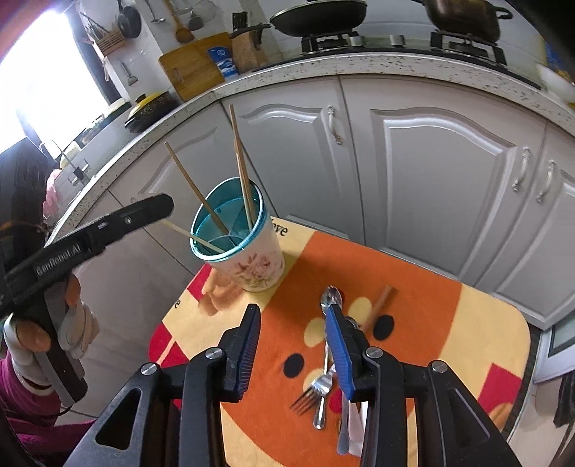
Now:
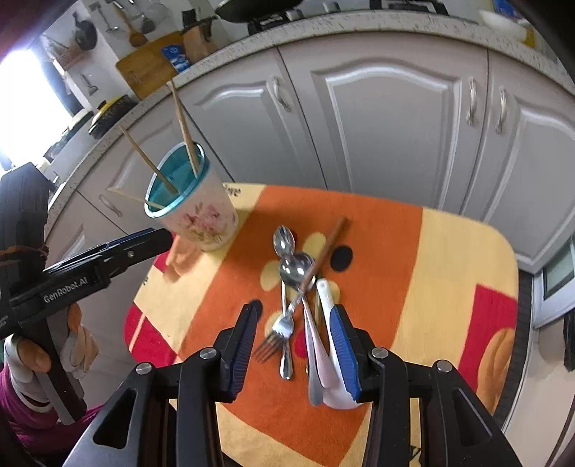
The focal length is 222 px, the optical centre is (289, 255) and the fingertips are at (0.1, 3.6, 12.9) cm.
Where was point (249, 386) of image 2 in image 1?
[282, 430]
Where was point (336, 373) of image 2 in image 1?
[363, 430]
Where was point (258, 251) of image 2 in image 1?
[304, 305]
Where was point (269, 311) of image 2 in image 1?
[309, 367]
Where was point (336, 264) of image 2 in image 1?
[378, 332]
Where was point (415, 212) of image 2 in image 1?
[455, 289]
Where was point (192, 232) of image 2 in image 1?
[240, 277]
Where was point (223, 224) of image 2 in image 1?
[271, 271]
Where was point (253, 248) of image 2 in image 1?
[299, 301]
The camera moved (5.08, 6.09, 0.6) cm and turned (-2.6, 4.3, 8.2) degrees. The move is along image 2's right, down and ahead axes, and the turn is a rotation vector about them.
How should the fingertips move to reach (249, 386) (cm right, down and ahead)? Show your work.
Match in image 1: (282, 430)
Lens distortion: too large to triangulate
Estimated depth ~ 22.0 cm
Right of the camera ~ -4.5 cm
Down from the camera ~ 15.0 cm
From the fingertips = (right, down, depth) - fingertips = (-4.5, 15.0, 22.0) - (0.1, 3.6, 12.9) = (-4.6, 11.4, 9.1) cm
Between the fingers? no
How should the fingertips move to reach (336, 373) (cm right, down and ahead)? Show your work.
Match in image 1: (363, 430)
Lens distortion: too large to triangulate
Estimated depth ~ 19.1 cm
Right of the camera ~ 4.5 cm
Down from the camera ~ 11.6 cm
From the fingertips = (right, down, depth) - fingertips = (4.5, 11.6, 19.1) - (0.1, 3.6, 12.9) = (4.4, 8.0, 6.2) cm
Between the fingers? no
